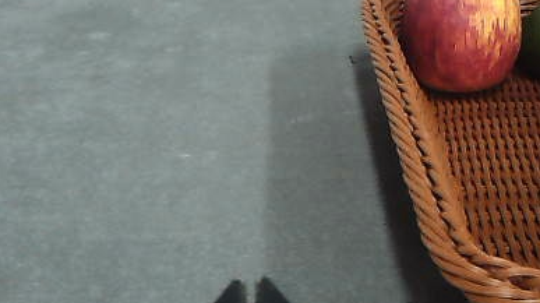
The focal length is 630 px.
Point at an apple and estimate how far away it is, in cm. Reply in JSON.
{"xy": [459, 37], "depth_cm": 36.2}
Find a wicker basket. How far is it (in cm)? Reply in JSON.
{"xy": [484, 155], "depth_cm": 34.2}
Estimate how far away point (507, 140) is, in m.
0.35
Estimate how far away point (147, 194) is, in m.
0.34
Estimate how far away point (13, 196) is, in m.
0.35
